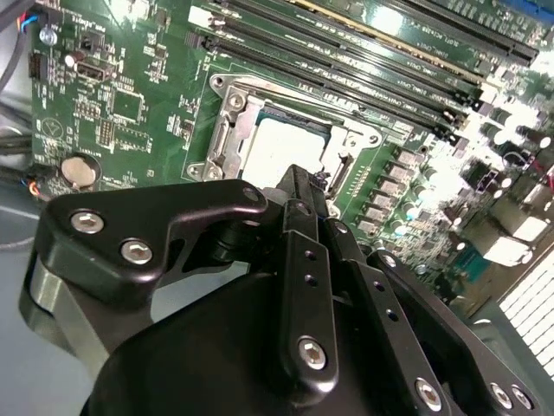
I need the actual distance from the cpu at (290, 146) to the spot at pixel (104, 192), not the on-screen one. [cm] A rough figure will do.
approximately 13 cm

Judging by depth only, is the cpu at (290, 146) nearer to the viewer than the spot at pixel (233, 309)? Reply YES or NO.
NO

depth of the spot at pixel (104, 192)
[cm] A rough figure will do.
approximately 8 cm

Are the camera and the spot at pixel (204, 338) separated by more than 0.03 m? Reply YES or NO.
YES

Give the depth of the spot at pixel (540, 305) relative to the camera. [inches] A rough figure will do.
approximately 8 in

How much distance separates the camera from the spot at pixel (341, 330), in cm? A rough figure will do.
approximately 8 cm

